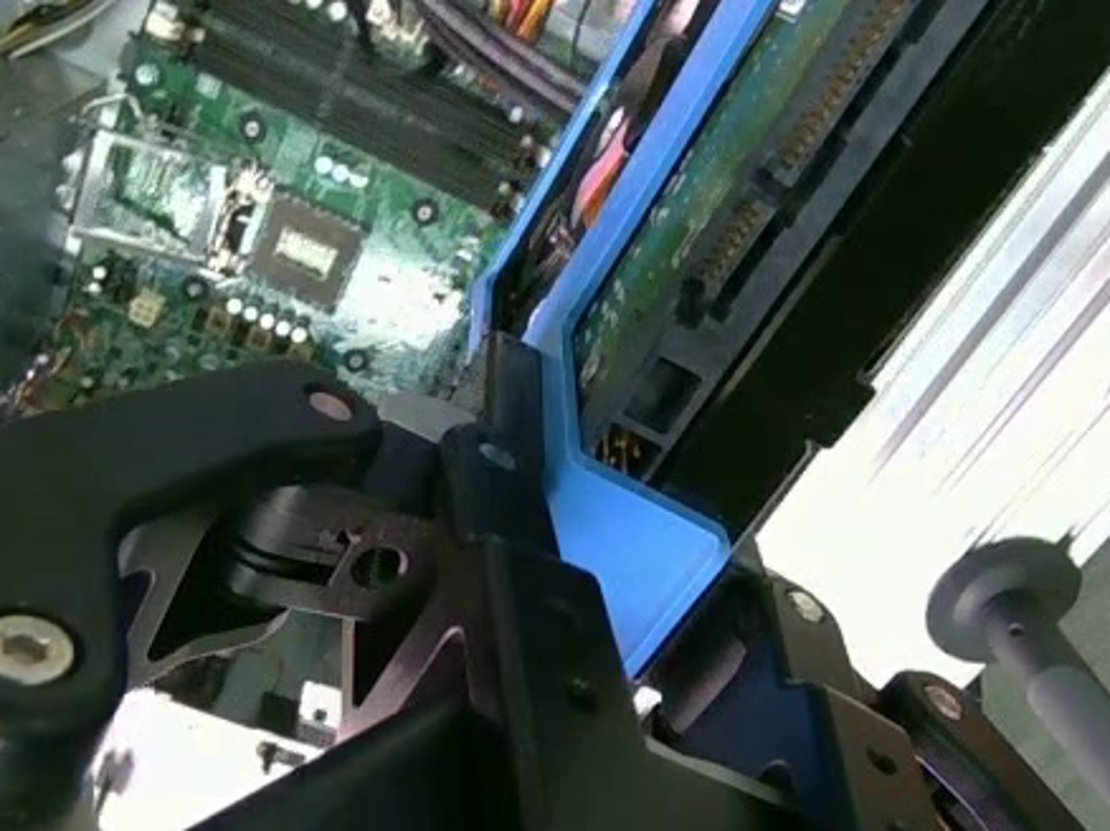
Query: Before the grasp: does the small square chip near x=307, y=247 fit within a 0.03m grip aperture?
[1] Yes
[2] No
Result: 2
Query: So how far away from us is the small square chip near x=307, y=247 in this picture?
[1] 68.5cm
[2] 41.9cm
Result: 2
